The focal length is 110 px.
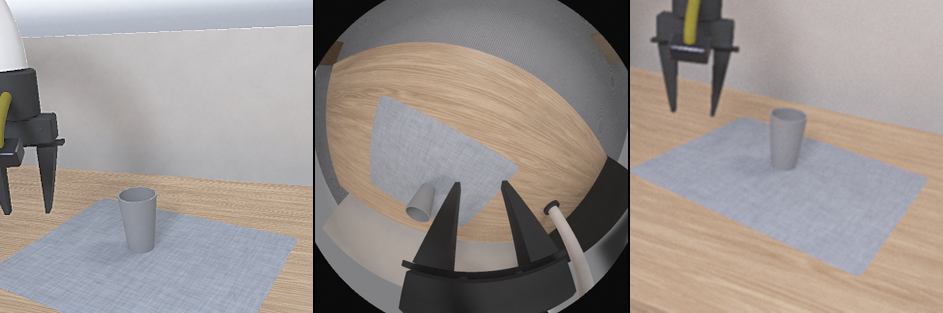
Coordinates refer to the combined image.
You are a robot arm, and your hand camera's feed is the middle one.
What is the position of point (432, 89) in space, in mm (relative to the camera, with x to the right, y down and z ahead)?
(-92, -159, 217)

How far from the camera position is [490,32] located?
1.681 feet

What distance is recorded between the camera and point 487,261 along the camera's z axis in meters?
0.506

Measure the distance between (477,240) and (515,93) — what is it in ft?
2.304

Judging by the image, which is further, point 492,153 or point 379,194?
point 379,194

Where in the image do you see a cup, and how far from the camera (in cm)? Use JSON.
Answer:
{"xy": [422, 203], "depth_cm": 24.2}

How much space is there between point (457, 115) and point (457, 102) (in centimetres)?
3.2

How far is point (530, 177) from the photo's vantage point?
1.071ft

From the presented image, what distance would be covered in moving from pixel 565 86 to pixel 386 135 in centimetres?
145.0

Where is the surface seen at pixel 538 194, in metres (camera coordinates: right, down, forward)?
(0.262, 0.148, 0.363)

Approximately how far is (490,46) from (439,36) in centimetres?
45.8

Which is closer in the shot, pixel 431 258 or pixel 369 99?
pixel 431 258

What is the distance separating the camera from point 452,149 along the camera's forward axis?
0.281m

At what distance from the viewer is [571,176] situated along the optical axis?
0.339m

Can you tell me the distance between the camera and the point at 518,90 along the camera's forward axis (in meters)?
0.220

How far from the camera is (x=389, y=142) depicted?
267mm

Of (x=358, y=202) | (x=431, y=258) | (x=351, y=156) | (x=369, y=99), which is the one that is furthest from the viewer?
(x=358, y=202)

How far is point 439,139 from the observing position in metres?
0.270
